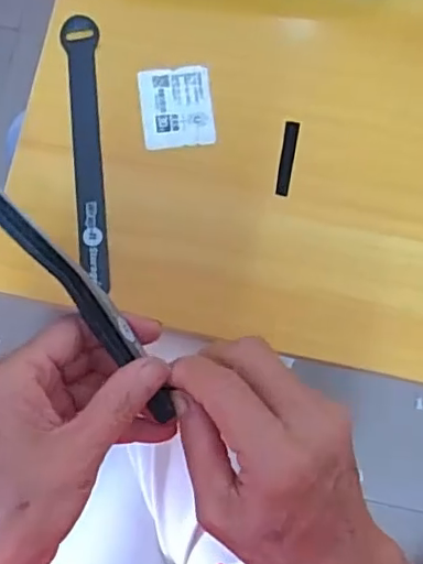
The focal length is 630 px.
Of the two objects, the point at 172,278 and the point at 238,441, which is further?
the point at 172,278

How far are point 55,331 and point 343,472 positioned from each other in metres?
0.13

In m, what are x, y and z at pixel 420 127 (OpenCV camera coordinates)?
(0.146, -0.107, 0.478)

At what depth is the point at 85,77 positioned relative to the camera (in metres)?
0.45

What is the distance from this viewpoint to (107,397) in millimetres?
252

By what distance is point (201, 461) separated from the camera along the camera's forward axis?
0.851 feet

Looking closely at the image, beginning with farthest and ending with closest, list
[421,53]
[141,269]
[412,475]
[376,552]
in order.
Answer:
[412,475], [421,53], [141,269], [376,552]

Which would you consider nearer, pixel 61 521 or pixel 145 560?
pixel 61 521

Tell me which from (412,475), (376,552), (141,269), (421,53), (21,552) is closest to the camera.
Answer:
(21,552)

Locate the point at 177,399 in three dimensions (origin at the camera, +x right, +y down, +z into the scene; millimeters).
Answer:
(-15, 52, 271)

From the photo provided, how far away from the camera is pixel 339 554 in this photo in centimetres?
25.1

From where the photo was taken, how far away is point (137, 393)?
0.26 meters

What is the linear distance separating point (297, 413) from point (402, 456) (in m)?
0.76

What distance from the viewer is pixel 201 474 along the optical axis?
258 millimetres

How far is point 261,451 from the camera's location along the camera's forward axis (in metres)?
0.23

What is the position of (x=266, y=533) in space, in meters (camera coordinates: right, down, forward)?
(0.021, 0.100, 0.245)

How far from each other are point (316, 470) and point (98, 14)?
1.220 feet

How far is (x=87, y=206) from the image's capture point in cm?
42.6

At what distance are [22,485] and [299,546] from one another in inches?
4.31

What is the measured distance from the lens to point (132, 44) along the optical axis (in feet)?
1.55

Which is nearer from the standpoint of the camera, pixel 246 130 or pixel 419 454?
pixel 246 130

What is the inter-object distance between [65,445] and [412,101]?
378 millimetres

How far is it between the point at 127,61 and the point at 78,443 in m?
0.31
